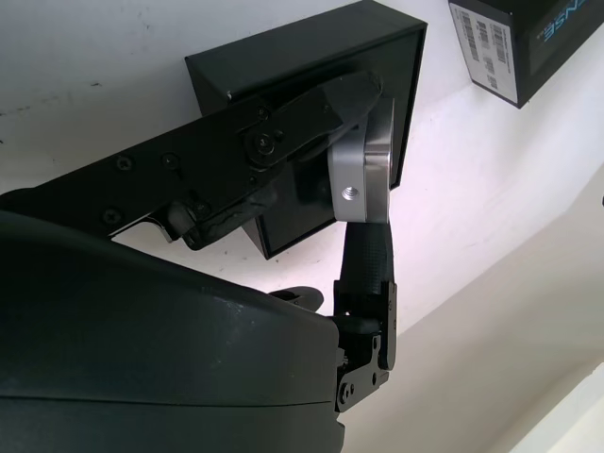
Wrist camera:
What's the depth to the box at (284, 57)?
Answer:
12.5 centimetres.
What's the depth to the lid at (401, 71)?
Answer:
14.6 centimetres.
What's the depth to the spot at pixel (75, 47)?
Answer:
11.4 centimetres.
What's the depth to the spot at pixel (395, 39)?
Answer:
13.4 centimetres.
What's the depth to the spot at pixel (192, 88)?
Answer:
14.1 centimetres.
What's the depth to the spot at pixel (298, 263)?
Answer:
23.9 centimetres.
